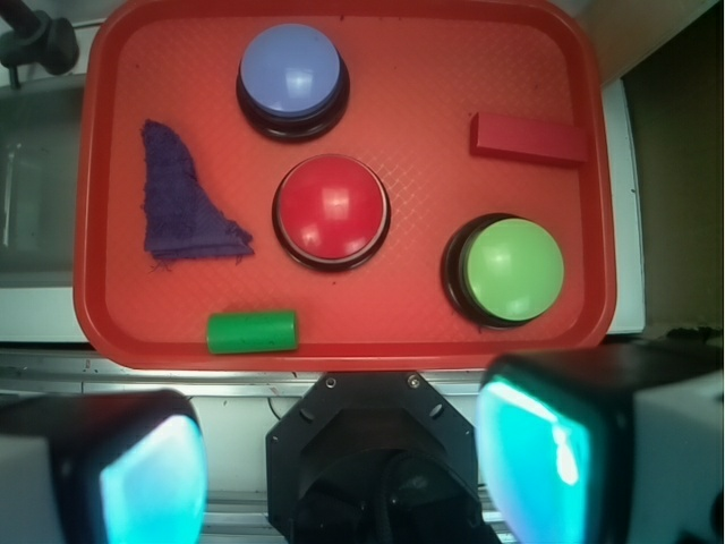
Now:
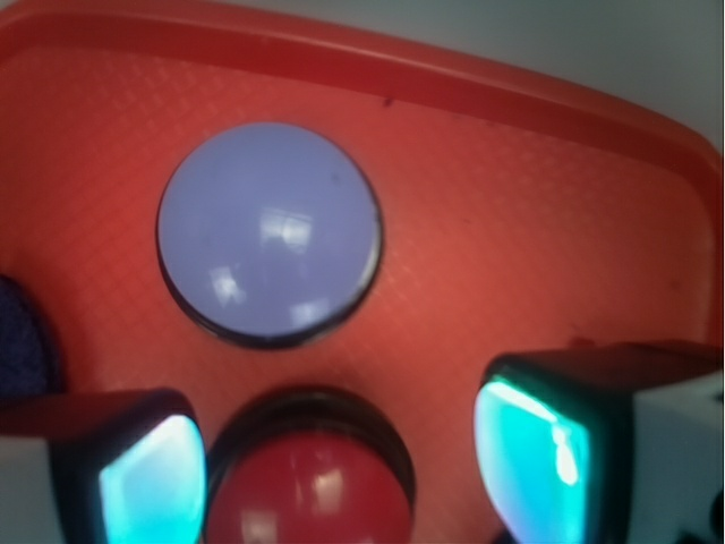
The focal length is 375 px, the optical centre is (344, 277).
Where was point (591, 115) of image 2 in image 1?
[454, 0]
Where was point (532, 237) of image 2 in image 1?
[435, 71]
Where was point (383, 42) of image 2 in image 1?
out of view
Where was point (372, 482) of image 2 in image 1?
[356, 174]
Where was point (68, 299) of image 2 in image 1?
[195, 140]
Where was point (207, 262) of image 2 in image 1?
[265, 86]
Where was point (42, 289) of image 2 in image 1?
[181, 138]
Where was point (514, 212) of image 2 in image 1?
[422, 60]
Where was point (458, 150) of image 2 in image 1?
[384, 34]
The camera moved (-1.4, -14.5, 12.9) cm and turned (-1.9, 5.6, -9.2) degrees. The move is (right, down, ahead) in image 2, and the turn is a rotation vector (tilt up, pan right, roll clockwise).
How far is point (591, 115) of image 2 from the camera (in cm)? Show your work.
Match in image 1: (454, 0)
Lens distortion: too large to triangulate
Estimated depth ≈ 15.7 cm
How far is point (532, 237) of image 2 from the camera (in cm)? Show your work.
Match in image 1: (435, 71)
Lens distortion: small
Corrected for the turn = (435, 71) rotated by (1.9, -5.6, 9.2) degrees = (431, 74)
Shift in y = 74 - 237 = -163 px
Pixels from centre = 74 - 277 = -203 px
Depth = (focal length · move down - pixels from centre · move ahead) / shift = (375 · (-14.5) - (-203) · 12.9) / (-163) = (-5437.5 - (-2618.7)) / (-163) = -2818.8 / (-163) = 17.3 cm
